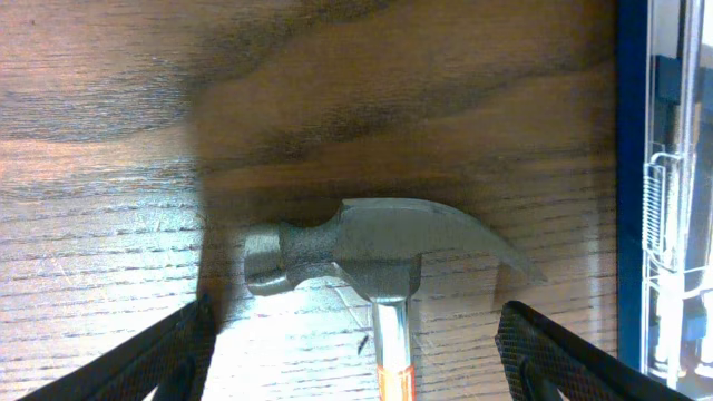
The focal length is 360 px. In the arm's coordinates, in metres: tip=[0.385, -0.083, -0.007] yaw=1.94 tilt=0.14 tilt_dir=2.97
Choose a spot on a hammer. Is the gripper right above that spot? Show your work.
Hammer: at (368, 246)
Going straight down, the gripper lands at: (351, 319)
Gap right in the image ≈ 0.002 m
Gap up in the image ≈ 0.028 m
Image right, in the arm's axes = (cos(yaw), sin(yaw)) = (cos(1.94), sin(1.94)) = (-0.361, 0.933)
Image up, in the arm's axes = (-sin(yaw), cos(yaw)) = (-0.933, -0.361)
Move = gap right · image right + gap up · image up = 0.002 · (-0.361, 0.933) + 0.028 · (-0.933, -0.361) = (-0.027, -0.008) m
Goal = tip + move = (0.385, -0.083) + (-0.027, -0.008) = (0.358, -0.091) m
Length of the move = √((-0.027)² + (-0.008)²) = 0.028 m
Lined up (within 0.02 m)? 0.028 ≥ 0.02, so no
